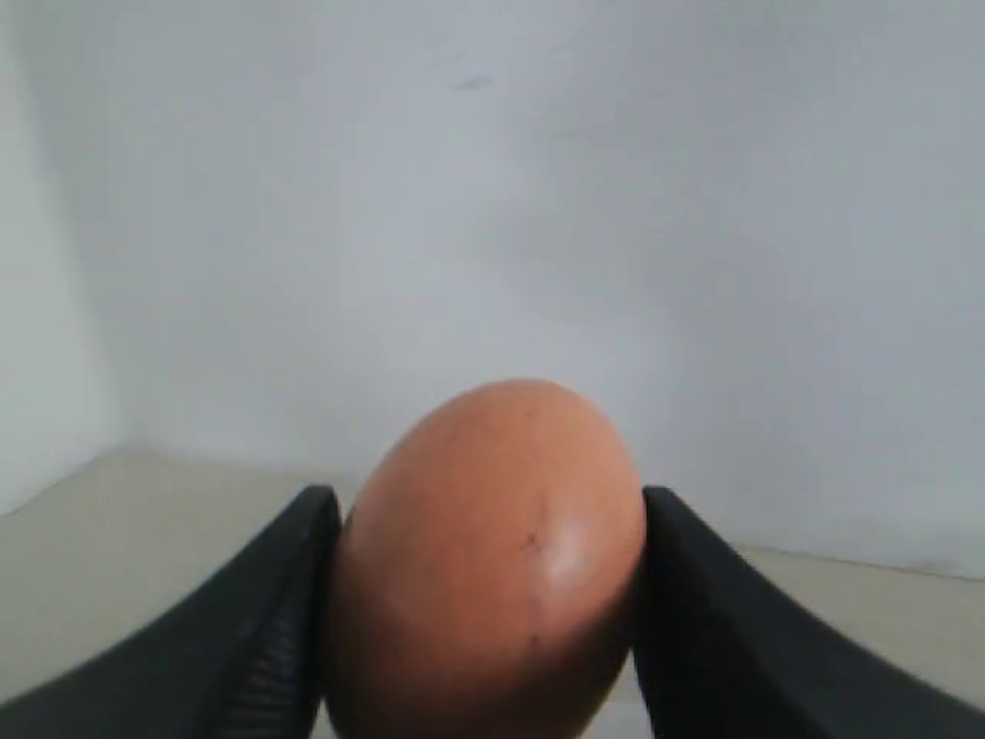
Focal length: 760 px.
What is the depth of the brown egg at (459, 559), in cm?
10.2
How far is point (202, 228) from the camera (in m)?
0.659
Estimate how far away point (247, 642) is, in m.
0.076
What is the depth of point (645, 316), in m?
0.496
